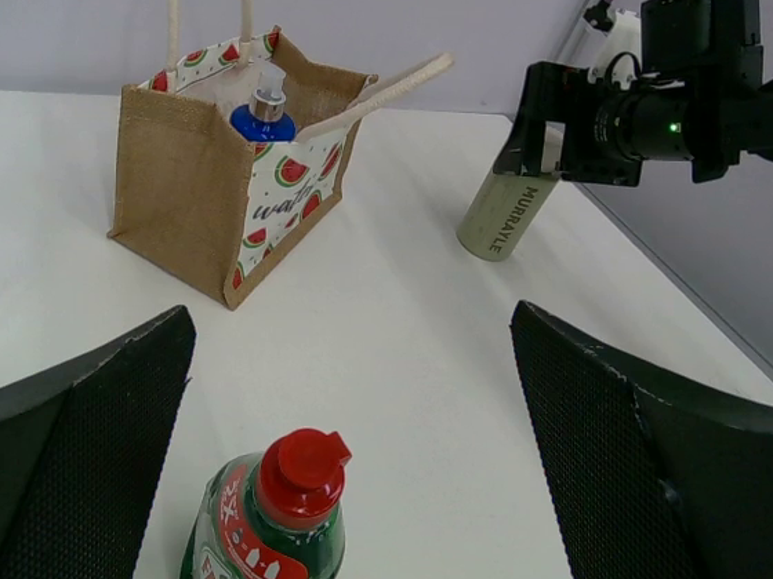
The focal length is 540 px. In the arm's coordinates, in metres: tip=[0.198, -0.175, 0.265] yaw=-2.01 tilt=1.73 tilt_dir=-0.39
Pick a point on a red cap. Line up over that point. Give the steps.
Red cap: at (300, 484)
Going straight down, the gripper lands at: (305, 429)
Error right in the picture ≈ 0.000 m
Error up in the picture ≈ -0.020 m
Picture right, in the arm's axes = (cos(yaw), sin(yaw)) = (cos(-2.01), sin(-2.01)) = (-0.425, -0.905)
Picture up, in the arm's axes = (-sin(yaw), cos(yaw)) = (0.905, -0.425)
Move = error right × picture right + error up × picture up = 0.000 × (-0.425, -0.905) + (-0.020) × (0.905, -0.425) = (-0.018, 0.009) m
Goal = tip + move = (0.198, -0.175) + (-0.018, 0.009) = (0.180, -0.166) m
Distance to move = √((-0.018)² + 0.009²) = 0.02012 m
Lined up to begin with (within 0.02 m)? 0.02012 ≥ 0.02, so no
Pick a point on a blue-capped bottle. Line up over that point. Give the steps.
Blue-capped bottle: at (262, 122)
Going straight down, the gripper lands at: (305, 429)
Error right in the picture ≈ -0.046 m
Error up in the picture ≈ 0.302 m
Picture right, in the arm's axes = (cos(yaw), sin(yaw)) = (cos(-2.01), sin(-2.01)) = (-0.425, -0.905)
Picture up, in the arm's axes = (-sin(yaw), cos(yaw)) = (0.905, -0.425)
Move = error right × picture right + error up × picture up = -0.046 × (-0.425, -0.905) + 0.302 × (0.905, -0.425) = (0.293, -0.087) m
Goal = tip + move = (0.198, -0.175) + (0.293, -0.087) = (0.491, -0.262) m
Distance to move = √(0.293² + (-0.087)²) = 0.306 m
Lined up to begin with (within 0.02 m)? 0.306 ≥ 0.02, so no
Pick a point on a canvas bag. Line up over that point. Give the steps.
Canvas bag: at (213, 204)
Going straight down, the gripper lands at: (305, 429)
Error right in the picture ≈ -0.070 m
Error up in the picture ≈ 0.246 m
Picture right, in the arm's axes = (cos(yaw), sin(yaw)) = (cos(-2.01), sin(-2.01)) = (-0.425, -0.905)
Picture up, in the arm's axes = (-sin(yaw), cos(yaw)) = (0.905, -0.425)
Move = error right × picture right + error up × picture up = -0.070 × (-0.425, -0.905) + 0.246 × (0.905, -0.425) = (0.252, -0.041) m
Goal = tip + move = (0.198, -0.175) + (0.252, -0.041) = (0.450, -0.216) m
Distance to move = √(0.252² + (-0.041)²) = 0.255 m
Lined up to begin with (within 0.02 m)? 0.255 ≥ 0.02, so no
